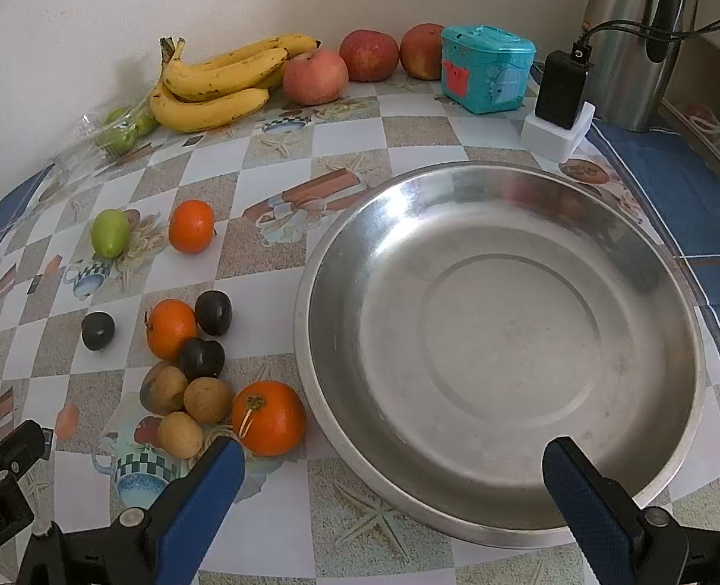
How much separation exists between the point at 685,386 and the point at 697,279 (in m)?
0.130

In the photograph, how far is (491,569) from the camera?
12.5 centimetres

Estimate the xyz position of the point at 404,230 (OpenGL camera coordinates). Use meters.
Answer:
(0.028, 0.040, -0.233)

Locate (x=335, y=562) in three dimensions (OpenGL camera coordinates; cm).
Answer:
(-1.4, -12.5, -13.7)

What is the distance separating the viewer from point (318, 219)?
0.262 meters

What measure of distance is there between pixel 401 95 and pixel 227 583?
0.455m

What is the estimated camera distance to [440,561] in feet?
0.432

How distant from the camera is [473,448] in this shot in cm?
16.2

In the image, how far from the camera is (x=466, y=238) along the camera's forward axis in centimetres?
23.6

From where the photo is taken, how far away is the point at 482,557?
130 millimetres

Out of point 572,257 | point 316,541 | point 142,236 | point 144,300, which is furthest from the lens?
point 142,236

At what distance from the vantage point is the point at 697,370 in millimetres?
133

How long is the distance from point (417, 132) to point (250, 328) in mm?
233

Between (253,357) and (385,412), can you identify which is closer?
(385,412)

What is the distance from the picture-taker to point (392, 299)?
0.214m

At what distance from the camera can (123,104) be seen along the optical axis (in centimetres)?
43.4

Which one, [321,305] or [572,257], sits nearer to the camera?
[321,305]

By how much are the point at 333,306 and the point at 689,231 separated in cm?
32.4

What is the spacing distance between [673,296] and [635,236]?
50mm

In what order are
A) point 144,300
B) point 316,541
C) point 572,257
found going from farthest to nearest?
1. point 144,300
2. point 572,257
3. point 316,541

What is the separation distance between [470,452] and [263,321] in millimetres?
141

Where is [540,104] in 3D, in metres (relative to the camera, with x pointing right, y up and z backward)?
(0.156, 0.176, -0.268)
